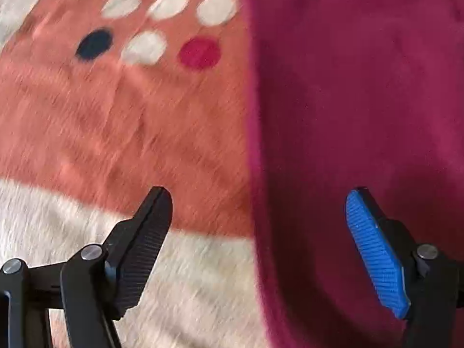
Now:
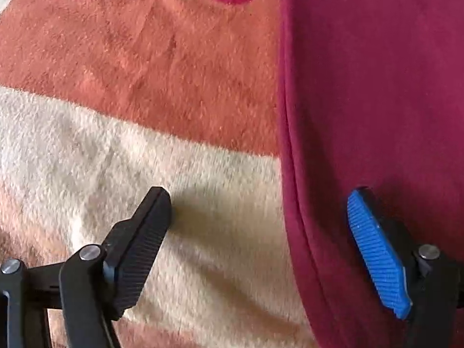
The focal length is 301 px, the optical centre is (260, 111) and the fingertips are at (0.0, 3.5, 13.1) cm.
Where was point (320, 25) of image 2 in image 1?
[290, 81]
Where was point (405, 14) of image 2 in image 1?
[380, 54]
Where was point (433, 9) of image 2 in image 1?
[411, 40]
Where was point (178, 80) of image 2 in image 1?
[151, 163]
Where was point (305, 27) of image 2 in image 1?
[273, 87]
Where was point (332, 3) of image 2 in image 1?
[302, 51]
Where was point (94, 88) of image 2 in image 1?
[73, 175]
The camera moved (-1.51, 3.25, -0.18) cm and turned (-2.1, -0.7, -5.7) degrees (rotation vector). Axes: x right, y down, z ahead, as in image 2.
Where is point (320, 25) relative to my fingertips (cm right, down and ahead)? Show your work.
Match in image 1: (290, 81)
Lens distortion: too large to triangulate
Depth by eye ≈ 17.6 cm
Right of the camera ≈ 3.7 cm
Down from the camera ≈ -5.3 cm
Offset = (right, down, depth) − fingertips = (3.7, -5.3, 17.6) − (0.0, 3.5, 13.1) = (3.7, -8.8, 4.5) cm
Between the fingers? no
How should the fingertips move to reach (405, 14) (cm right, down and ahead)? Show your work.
Match in image 1: (380, 54)
Lens distortion: too large to triangulate
Depth by eye ≈ 19.1 cm
Right of the camera ≈ 10.5 cm
Down from the camera ≈ -7.0 cm
Offset = (right, down, depth) − fingertips = (10.5, -7.0, 19.1) − (0.0, 3.5, 13.1) = (10.5, -10.5, 6.0) cm
Between the fingers? no
